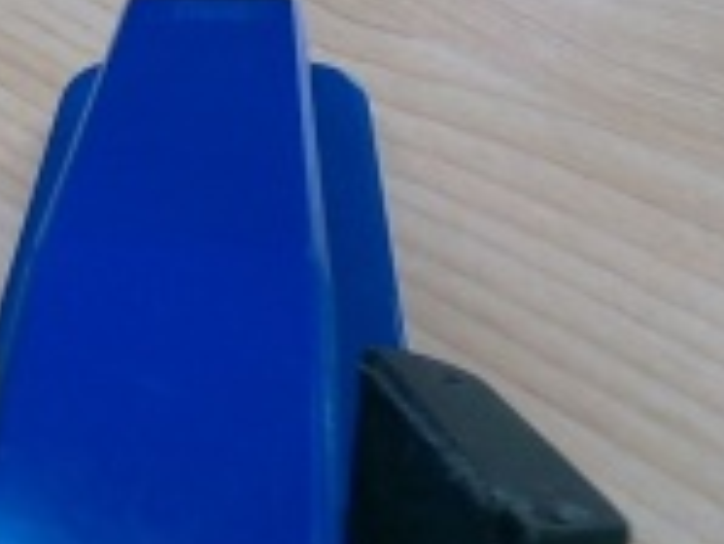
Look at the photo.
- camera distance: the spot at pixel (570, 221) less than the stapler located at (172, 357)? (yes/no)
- No
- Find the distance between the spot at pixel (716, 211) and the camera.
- 17.8 cm
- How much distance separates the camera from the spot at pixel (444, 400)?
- 8.9 cm
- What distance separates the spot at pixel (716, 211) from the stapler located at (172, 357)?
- 11.7 cm
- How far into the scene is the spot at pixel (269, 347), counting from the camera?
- 8.4 cm
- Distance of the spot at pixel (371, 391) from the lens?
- 9.3 cm
